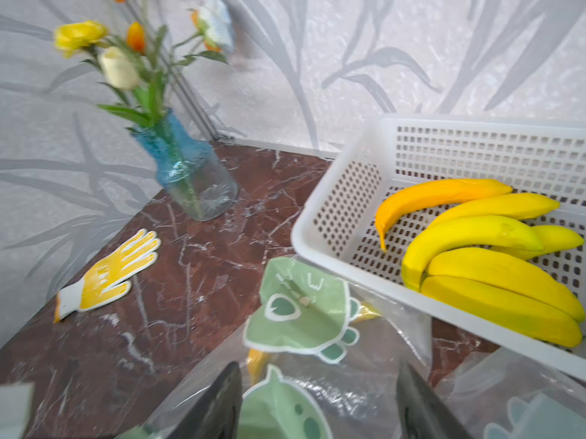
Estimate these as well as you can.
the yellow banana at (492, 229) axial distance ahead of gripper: 0.201 m.
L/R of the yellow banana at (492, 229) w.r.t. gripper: Right.
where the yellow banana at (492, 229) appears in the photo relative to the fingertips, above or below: Above.
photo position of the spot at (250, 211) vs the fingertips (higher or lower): Higher.
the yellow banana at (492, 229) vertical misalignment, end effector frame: 0.045 m down.
